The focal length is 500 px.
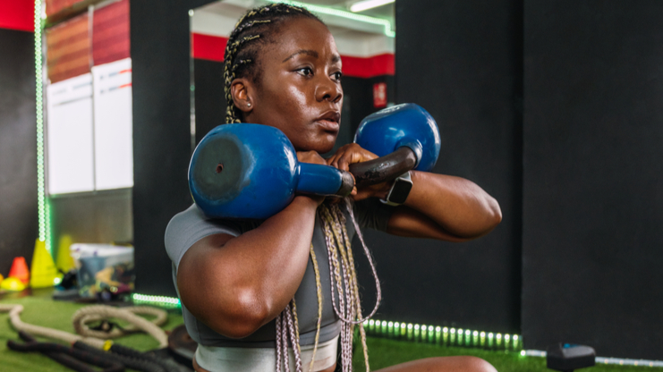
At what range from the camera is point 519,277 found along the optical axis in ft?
7.87

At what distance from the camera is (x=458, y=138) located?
8.29 feet

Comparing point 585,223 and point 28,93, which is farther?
point 28,93

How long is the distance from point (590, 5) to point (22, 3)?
217 inches

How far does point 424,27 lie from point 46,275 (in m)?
4.36

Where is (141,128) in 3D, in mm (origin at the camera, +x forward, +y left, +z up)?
(3912, 1497, 456)

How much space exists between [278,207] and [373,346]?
1.99m

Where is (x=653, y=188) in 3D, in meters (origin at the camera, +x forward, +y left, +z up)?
(2.08, -1.34, -0.01)

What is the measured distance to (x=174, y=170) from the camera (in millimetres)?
3670

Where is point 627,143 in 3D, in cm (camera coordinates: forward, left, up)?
(211, -125, 18)

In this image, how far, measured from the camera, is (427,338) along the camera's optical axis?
104 inches

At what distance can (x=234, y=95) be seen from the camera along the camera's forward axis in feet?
3.51

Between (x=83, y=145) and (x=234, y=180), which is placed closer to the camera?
(x=234, y=180)

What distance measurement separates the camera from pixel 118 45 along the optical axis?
477 cm

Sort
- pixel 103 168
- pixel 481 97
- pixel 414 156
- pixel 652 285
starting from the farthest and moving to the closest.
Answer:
pixel 103 168 → pixel 481 97 → pixel 652 285 → pixel 414 156

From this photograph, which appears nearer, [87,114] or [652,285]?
[652,285]

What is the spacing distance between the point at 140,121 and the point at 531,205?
3.00 metres

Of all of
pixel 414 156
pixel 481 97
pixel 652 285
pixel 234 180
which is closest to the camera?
pixel 234 180

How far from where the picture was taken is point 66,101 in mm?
5286

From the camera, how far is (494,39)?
2.43m

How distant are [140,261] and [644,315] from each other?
3.39 m

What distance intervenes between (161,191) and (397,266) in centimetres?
200

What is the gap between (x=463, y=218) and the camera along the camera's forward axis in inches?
43.8
